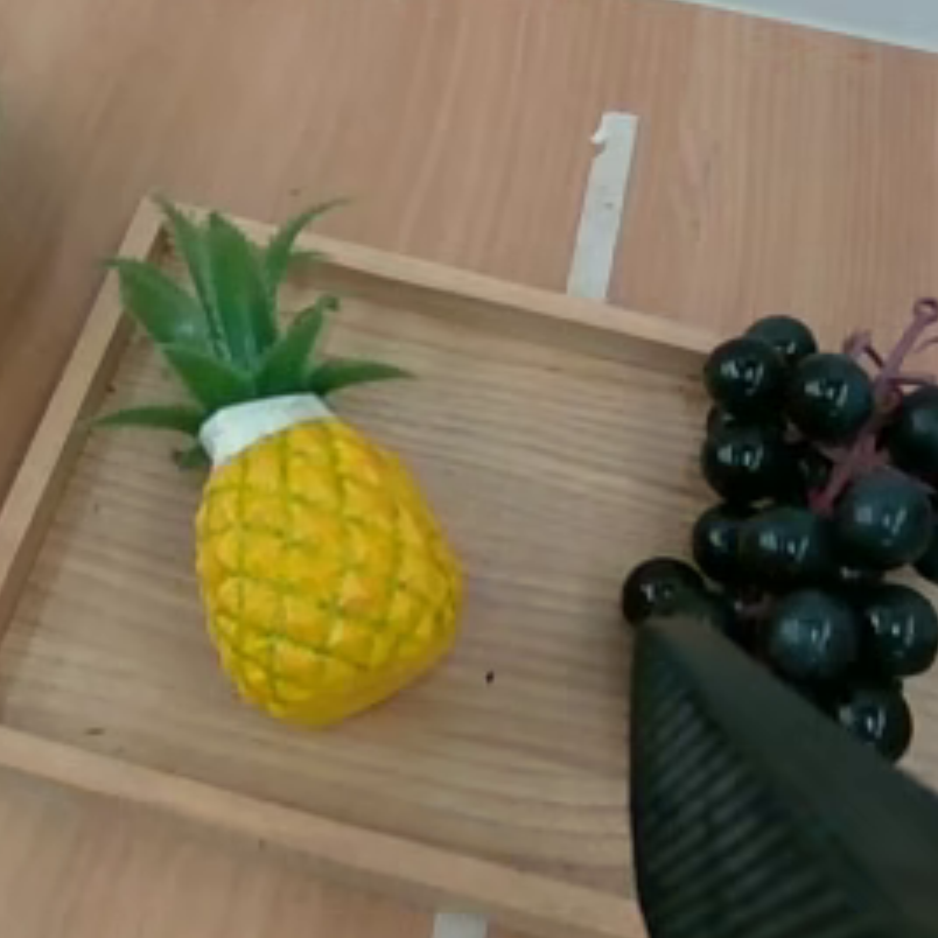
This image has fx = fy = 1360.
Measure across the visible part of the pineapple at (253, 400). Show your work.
Actual size ~ 12.8 cm
Endpoints: (164, 200), (385, 695)
Size in pixels = sqrt((385 - 164)**2 + (695 - 200)**2) = 542 px
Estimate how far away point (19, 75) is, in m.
0.442
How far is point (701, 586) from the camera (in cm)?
32.3
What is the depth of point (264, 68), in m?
0.448
